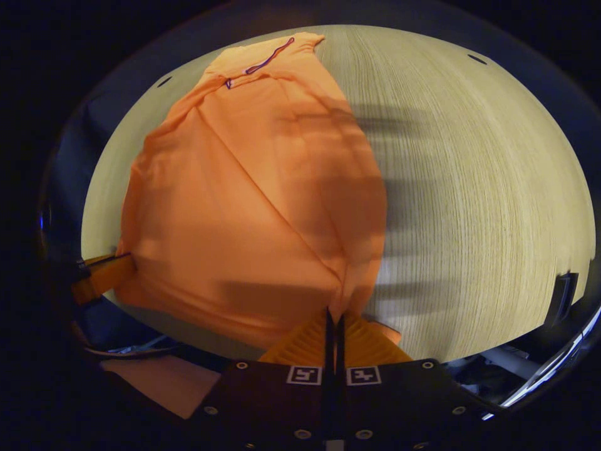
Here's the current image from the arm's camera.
What depth would a depth sensor at the camera report for the shirt at pixel (249, 200) in inches? Digits only.

6.4

What depth would a depth sensor at the camera report for point (247, 269) in inches? Digits only.

6.2

What depth would a depth sensor at the camera report for point (200, 150) in inches? Digits only.

7.2

What depth would a depth sensor at the camera report for point (248, 205) in inches? Digits only.

6.4

What depth would a depth sensor at the camera report for point (281, 352) in inches? Digits only.

3.3

What depth would a depth sensor at the camera report for point (325, 332) in inches? Digits only.

4.2

Does the camera see point (346, 267) from a shorter distance than point (278, 376)? Yes or no?

no

